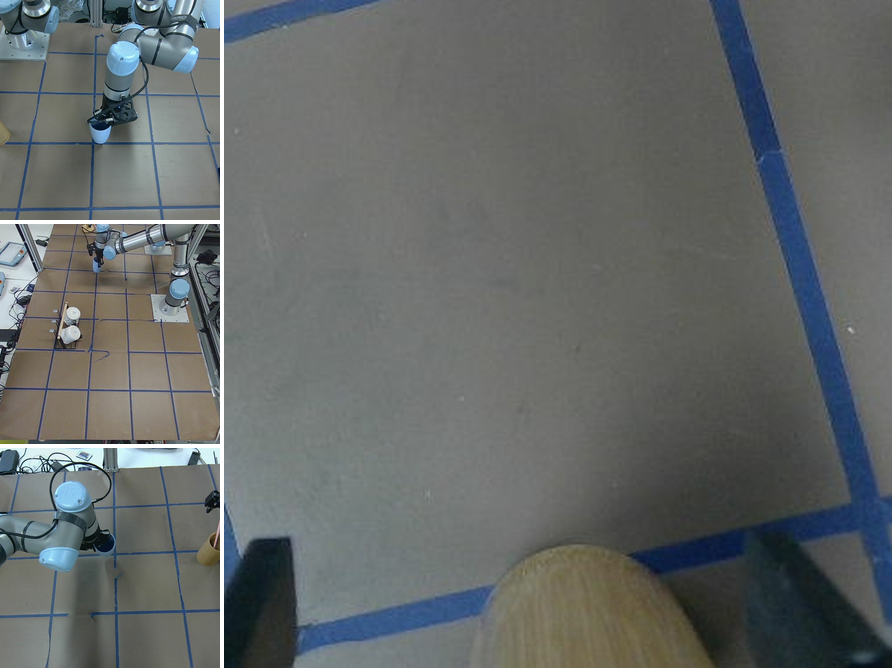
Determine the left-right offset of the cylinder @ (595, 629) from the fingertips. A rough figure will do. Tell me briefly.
Around 3 cm to the right.

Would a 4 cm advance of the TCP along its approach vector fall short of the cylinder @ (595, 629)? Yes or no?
Yes.

